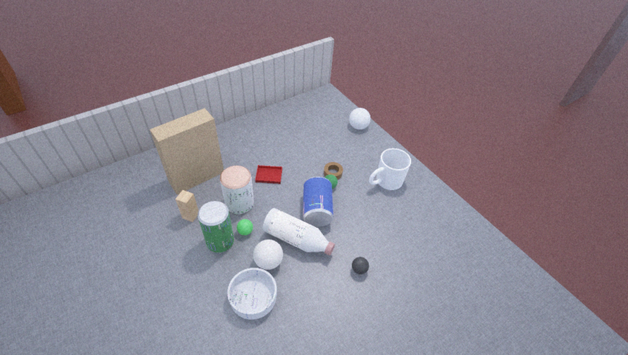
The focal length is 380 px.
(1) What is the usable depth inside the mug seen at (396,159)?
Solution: 82 mm
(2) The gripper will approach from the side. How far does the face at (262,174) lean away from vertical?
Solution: 90 degrees
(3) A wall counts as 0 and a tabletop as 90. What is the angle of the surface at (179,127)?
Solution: 89 degrees
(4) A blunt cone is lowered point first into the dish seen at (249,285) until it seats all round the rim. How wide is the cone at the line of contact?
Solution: 95 mm
